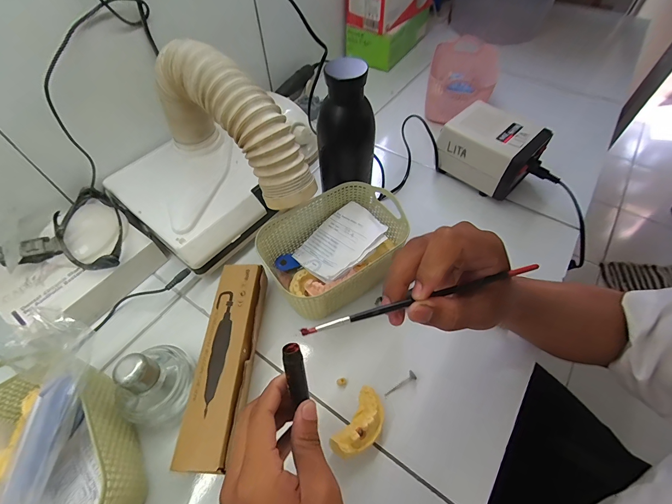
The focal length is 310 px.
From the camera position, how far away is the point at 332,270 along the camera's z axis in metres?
0.364

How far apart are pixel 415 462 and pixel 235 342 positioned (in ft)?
0.721

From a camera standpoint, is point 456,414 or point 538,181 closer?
point 456,414

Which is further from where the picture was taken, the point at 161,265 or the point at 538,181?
the point at 538,181

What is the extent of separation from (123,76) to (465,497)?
62.1 cm

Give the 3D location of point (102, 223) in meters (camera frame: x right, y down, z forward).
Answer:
(-0.307, -0.037, 0.414)

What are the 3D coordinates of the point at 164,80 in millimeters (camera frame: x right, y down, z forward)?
(-189, -190, 349)

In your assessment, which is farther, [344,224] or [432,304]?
[344,224]

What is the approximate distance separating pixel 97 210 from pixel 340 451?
429mm

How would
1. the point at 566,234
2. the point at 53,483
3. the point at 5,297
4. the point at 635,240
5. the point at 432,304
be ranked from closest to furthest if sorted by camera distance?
the point at 432,304 < the point at 53,483 < the point at 5,297 < the point at 566,234 < the point at 635,240

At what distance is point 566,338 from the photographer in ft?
1.051

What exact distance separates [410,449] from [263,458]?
0.183 meters

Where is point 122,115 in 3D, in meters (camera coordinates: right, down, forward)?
(-0.291, -0.186, 0.431)

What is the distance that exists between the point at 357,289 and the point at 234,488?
220 millimetres

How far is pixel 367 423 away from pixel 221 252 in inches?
10.49

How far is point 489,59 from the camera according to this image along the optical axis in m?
0.691

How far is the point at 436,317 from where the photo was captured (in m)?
0.211

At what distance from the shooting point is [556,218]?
0.477 meters

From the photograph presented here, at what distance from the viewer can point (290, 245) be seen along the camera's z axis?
0.426 metres

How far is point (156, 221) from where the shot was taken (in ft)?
1.317

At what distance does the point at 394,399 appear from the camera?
34.2cm

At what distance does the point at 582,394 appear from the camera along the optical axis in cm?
61.5

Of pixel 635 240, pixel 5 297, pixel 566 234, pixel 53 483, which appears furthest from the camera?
pixel 635 240
